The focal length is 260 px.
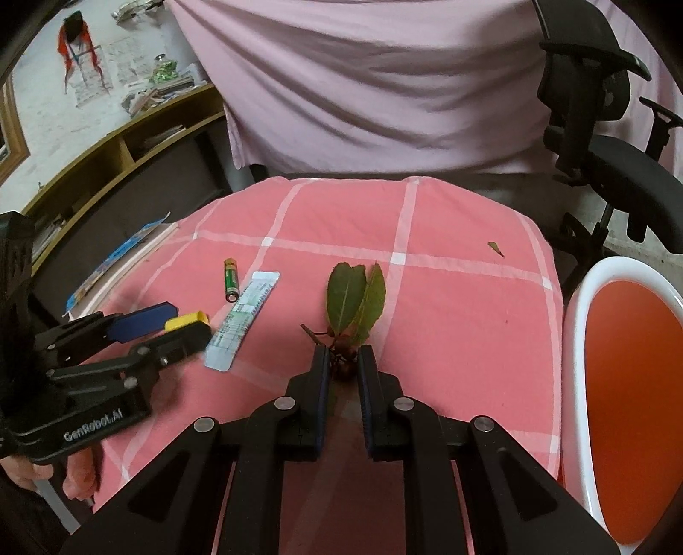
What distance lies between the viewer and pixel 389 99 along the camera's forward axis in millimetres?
657

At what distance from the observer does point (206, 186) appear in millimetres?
1182

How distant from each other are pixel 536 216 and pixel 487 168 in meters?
0.328

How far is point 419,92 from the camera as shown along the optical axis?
61.1cm

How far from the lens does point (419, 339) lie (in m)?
0.126

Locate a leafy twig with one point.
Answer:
(357, 299)

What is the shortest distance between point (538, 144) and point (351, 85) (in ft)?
2.063

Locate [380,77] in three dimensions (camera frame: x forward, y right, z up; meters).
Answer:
(0.609, 0.129, 0.632)

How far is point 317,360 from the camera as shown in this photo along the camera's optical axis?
9.9cm

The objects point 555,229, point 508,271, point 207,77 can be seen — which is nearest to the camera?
point 508,271

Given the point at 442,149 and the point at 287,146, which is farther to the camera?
the point at 287,146

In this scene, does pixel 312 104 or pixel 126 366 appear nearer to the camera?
pixel 126 366

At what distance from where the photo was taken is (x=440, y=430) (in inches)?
2.39

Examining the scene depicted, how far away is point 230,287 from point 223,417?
0.093 metres

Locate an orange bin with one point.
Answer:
(574, 342)

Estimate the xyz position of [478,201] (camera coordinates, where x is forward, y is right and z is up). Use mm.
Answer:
(189, 117, 69)

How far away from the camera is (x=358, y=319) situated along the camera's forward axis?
0.124 m

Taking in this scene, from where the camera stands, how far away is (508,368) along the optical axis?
0.104 meters

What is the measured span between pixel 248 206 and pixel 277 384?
0.609ft
